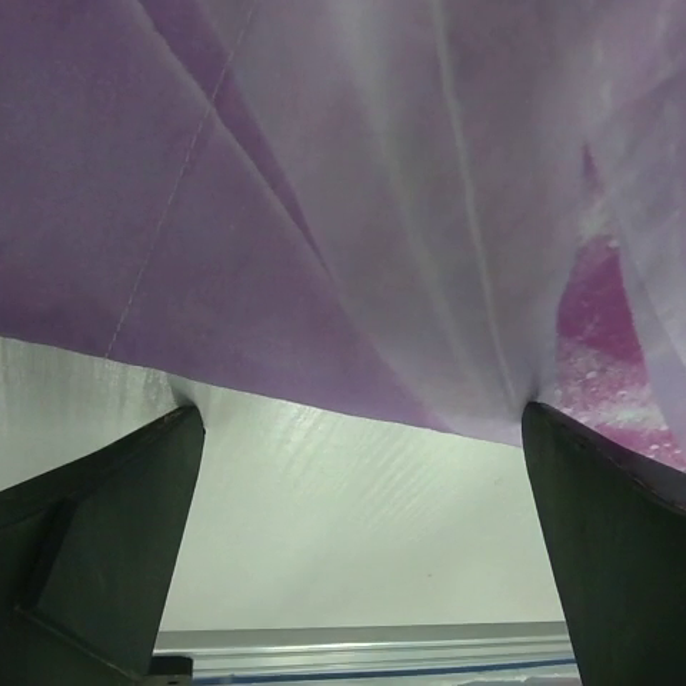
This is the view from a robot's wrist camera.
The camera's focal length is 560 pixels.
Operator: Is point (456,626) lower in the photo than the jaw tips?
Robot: Yes
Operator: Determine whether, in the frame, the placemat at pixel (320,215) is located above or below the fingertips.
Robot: Above
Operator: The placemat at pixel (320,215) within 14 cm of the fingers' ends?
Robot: Yes
